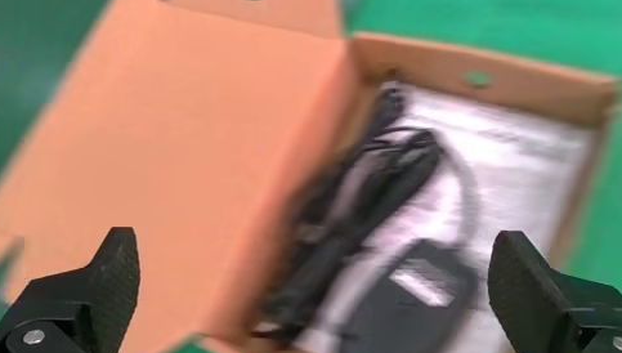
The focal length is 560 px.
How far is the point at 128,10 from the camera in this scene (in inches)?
19.95

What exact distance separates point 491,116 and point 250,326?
0.735ft

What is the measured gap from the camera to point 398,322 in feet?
1.155

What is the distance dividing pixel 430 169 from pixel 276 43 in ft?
0.501

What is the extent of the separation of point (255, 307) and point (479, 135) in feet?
0.647

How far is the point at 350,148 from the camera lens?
1.361 ft

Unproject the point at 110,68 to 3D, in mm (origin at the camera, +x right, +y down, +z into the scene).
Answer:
(-175, -93, 485)

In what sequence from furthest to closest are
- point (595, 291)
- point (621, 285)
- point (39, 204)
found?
1. point (39, 204)
2. point (621, 285)
3. point (595, 291)

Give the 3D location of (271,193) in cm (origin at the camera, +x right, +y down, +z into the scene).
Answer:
(-2.8, 1.2, 38.5)

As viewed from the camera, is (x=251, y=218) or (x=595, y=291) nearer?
(x=595, y=291)

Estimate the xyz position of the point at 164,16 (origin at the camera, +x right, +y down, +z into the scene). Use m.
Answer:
(-0.128, -0.139, 0.490)

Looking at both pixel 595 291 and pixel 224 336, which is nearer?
pixel 595 291

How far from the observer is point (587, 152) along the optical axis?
0.367m

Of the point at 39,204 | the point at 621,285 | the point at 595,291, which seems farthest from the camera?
the point at 39,204

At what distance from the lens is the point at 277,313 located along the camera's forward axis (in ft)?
1.241

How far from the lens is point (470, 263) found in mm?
363

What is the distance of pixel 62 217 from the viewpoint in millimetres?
433

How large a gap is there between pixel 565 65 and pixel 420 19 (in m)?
0.109

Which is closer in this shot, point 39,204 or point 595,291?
point 595,291

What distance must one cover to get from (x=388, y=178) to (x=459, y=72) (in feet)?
0.286

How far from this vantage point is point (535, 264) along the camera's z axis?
0.453 ft

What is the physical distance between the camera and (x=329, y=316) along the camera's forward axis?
1.237 feet

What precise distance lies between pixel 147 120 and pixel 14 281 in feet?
0.553
